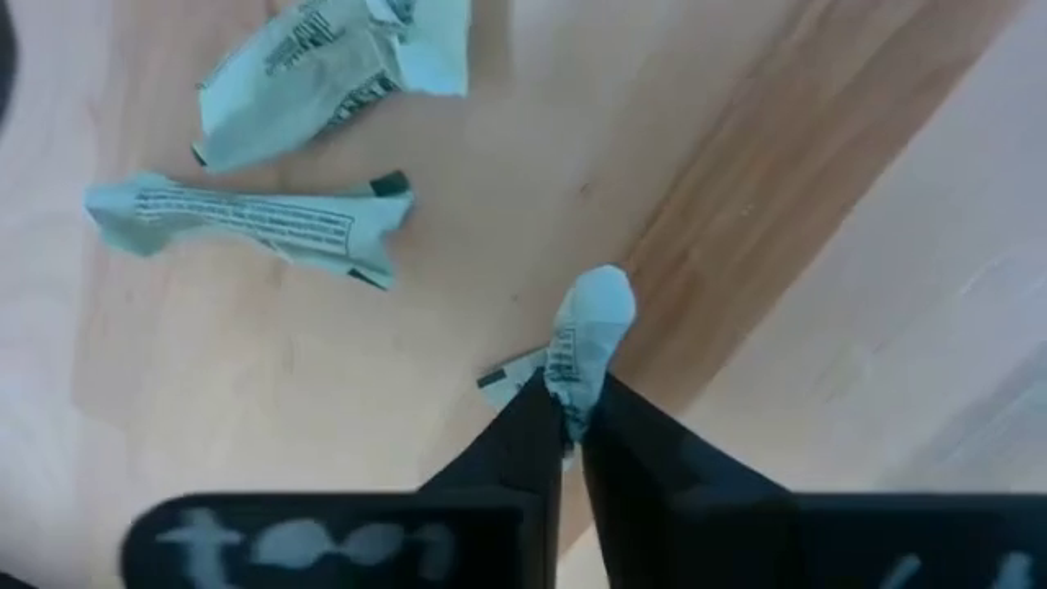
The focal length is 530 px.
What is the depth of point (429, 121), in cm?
9.4
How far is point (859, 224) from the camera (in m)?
0.091
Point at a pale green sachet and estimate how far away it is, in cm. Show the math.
Location: (324, 231)
Edges: (102, 232), (393, 230)
Size in pixels = √((393 - 102)² + (232 - 230)²) = 291 px
Physical size ≈ 5.3 cm
Depth = focal length · physical size / size in pixels = 530 · 5.3 / 291 = 9.7 cm
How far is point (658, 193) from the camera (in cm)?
9.4
